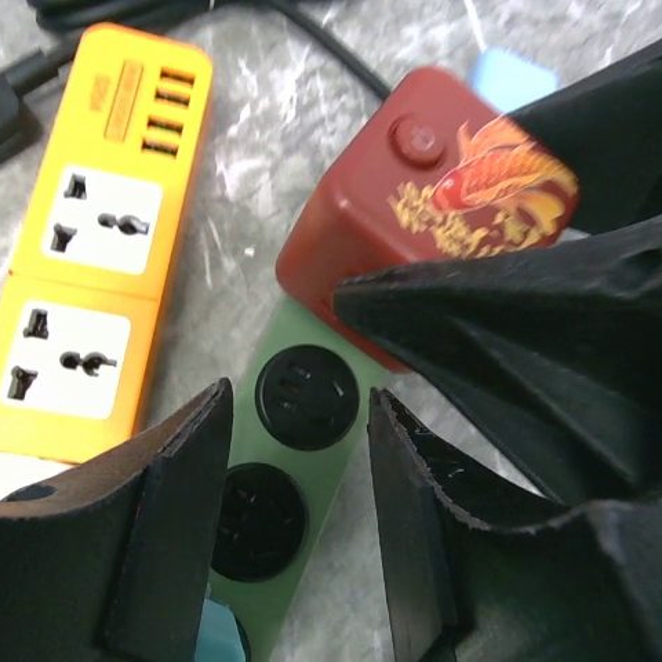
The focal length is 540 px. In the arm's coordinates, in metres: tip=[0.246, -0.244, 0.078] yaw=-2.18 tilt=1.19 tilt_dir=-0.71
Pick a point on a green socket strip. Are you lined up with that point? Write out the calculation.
Green socket strip: at (302, 415)
Going straight down, the gripper lands at: (276, 417)
Error right in the picture ≈ 0.010 m
Error up in the picture ≈ 0.002 m
Picture right, in the arm's axes = (cos(yaw), sin(yaw)) = (cos(-2.18), sin(-2.18)) = (-0.572, -0.820)
Picture up, in the arm's axes = (-sin(yaw), cos(yaw)) = (0.820, -0.572)
Move = error right × picture right + error up × picture up = 0.010 × (-0.572, -0.820) + 0.002 × (0.820, -0.572) = (-0.004, -0.009) m
Goal = tip + move = (0.246, -0.244) + (-0.004, -0.009) = (0.242, -0.253) m
Length of the move = √((-0.004)² + (-0.009)²) = 0.010 m
Lined up (within 0.02 m)? 0.010 < 0.02, so yes
